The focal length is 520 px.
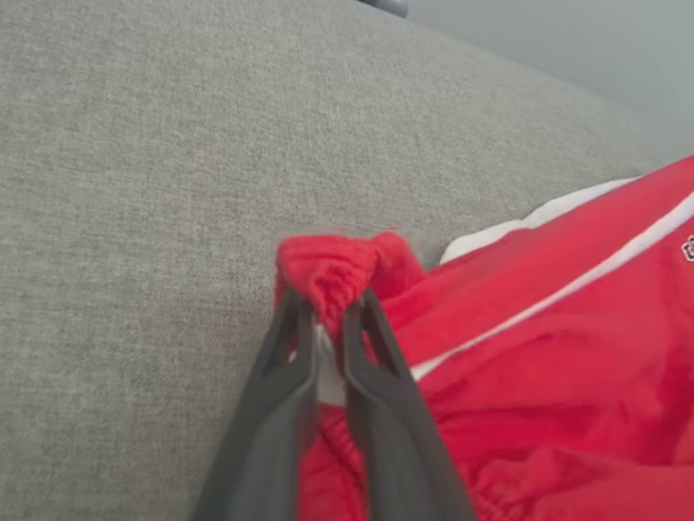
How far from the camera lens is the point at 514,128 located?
0.928 feet

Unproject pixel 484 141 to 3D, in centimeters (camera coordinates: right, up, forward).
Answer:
(6.9, 5.9, 25.8)

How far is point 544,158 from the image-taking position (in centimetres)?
27.6

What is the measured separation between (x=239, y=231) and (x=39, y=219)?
55 millimetres

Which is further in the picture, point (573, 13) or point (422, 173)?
point (573, 13)

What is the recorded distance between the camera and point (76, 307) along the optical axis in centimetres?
12.8

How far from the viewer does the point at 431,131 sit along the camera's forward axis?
0.791 feet

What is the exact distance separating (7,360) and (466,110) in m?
0.23

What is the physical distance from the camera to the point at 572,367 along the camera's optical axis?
0.17m

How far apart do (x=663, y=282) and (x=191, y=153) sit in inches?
7.86

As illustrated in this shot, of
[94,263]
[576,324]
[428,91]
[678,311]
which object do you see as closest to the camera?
[94,263]

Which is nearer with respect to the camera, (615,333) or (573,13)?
(615,333)

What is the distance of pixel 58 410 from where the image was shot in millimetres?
115

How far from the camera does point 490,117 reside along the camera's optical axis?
278mm

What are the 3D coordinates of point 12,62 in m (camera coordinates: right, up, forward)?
(-0.105, 0.063, 0.159)

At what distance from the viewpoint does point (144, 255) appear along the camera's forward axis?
144 mm

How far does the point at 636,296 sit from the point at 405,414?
0.17 m
